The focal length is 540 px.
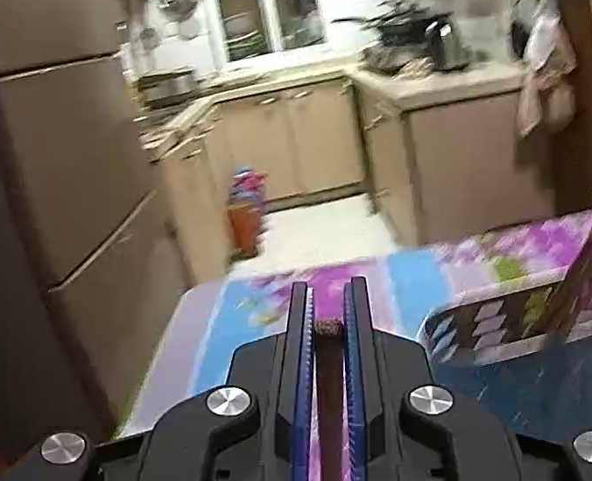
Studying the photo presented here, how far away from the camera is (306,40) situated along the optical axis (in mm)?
3467

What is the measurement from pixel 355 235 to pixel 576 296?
247.6 centimetres

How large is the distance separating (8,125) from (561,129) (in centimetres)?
151.6

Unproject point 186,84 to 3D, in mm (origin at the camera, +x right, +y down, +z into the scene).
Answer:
(-632, -876, 2953)

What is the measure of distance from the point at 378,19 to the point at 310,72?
78.8 centimetres

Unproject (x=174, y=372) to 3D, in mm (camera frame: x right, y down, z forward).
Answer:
(-142, 158, 614)

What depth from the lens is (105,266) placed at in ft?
3.305

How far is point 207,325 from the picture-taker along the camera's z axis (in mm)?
702

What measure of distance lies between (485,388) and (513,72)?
1.677 metres

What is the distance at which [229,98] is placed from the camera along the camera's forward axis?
10.087ft

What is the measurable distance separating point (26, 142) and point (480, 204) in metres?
1.497

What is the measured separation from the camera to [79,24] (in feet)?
3.248

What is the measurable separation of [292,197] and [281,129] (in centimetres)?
43.3

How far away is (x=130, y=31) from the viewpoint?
314.6cm

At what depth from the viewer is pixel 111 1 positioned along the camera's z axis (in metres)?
1.164

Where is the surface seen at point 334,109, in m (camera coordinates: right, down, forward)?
(0.220, -0.760, 3.067)

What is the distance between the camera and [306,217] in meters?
3.150

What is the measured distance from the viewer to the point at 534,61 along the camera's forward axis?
1484 mm

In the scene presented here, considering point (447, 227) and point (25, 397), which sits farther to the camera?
point (447, 227)

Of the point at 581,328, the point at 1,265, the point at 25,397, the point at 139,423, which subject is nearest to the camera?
the point at 581,328

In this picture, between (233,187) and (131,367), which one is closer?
(131,367)

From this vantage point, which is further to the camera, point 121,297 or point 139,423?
point 121,297

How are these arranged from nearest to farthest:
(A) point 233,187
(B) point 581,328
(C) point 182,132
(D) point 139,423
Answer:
(B) point 581,328 → (D) point 139,423 → (C) point 182,132 → (A) point 233,187
